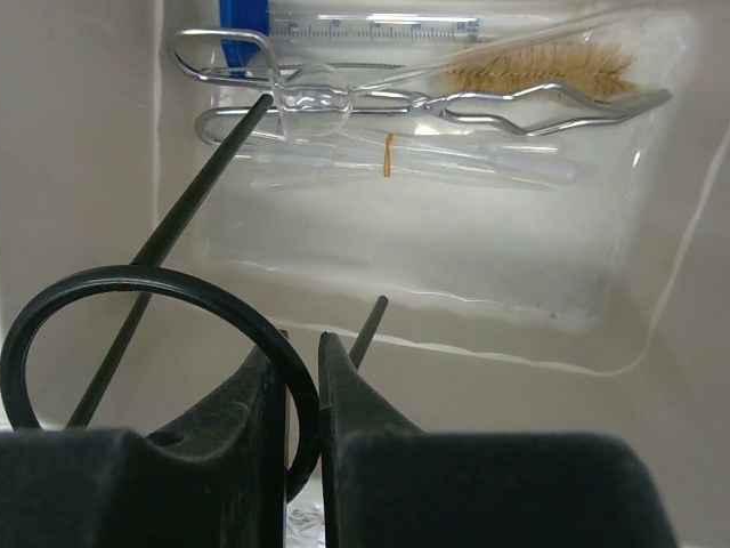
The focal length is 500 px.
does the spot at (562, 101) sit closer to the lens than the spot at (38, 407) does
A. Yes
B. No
B. No
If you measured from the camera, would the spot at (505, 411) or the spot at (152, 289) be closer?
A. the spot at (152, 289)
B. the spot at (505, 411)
A. the spot at (152, 289)
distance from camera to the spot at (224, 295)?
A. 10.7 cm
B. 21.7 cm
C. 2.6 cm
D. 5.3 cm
A. 10.7 cm
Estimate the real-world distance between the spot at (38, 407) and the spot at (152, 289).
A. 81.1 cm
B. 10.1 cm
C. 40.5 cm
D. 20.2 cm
B. 10.1 cm
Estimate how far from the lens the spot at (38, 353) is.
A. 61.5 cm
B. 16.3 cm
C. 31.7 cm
B. 16.3 cm
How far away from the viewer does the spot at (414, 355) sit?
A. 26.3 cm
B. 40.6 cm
A. 26.3 cm
